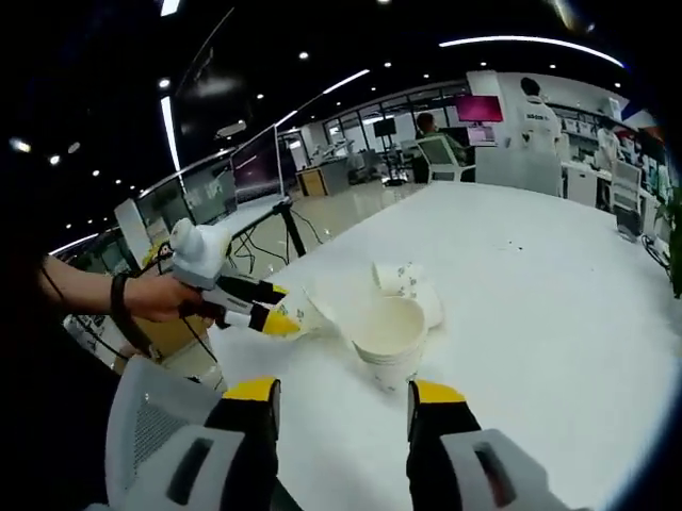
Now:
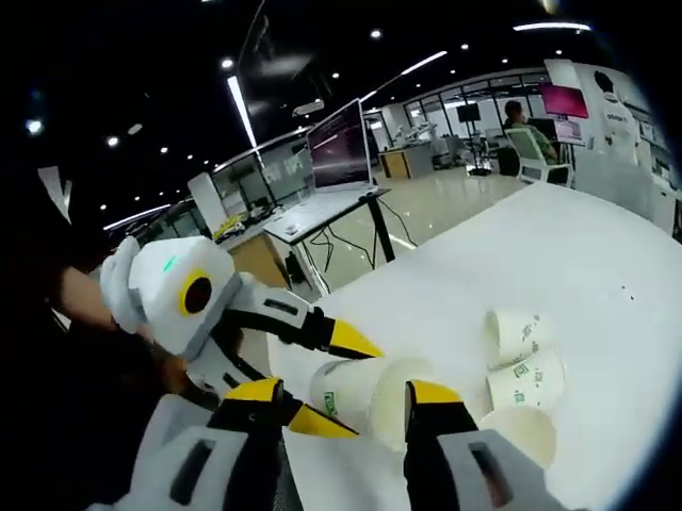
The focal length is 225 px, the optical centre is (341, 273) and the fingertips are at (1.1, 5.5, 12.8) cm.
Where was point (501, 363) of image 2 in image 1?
[384, 294]
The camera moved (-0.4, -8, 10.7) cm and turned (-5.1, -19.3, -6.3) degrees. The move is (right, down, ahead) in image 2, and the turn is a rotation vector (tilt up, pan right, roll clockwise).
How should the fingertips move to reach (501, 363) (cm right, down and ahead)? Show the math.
Same point in image 1: (384, 294)
Lens distortion: too large to triangulate
Estimated depth ≈ 18.6 cm
Right of the camera ≈ 17.5 cm
Down from the camera ≈ 9.9 cm
From the fingertips = (right, down, depth) − fingertips = (17.5, 9.9, 18.6) − (1.1, 5.5, 12.8) = (16.4, 4.4, 5.8) cm
Would closing now pinch that exact spot? no
